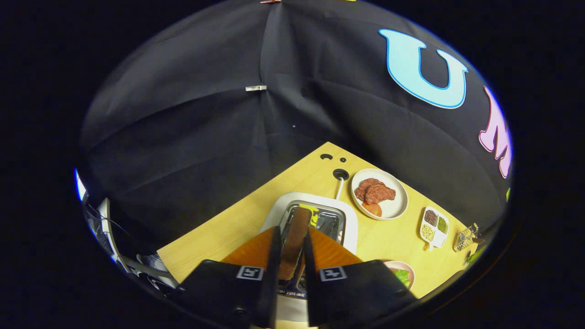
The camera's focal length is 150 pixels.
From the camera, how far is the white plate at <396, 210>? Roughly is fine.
0.35 metres
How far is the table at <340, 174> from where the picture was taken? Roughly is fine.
0.47 metres
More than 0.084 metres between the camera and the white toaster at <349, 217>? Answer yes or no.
yes
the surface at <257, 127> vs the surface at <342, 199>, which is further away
the surface at <257, 127>
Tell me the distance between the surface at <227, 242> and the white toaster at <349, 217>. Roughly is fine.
0.27 metres
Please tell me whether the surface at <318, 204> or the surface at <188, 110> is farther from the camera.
the surface at <188, 110>
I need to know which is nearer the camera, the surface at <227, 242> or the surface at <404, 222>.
the surface at <227, 242>
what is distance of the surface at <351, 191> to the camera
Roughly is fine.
0.39 metres
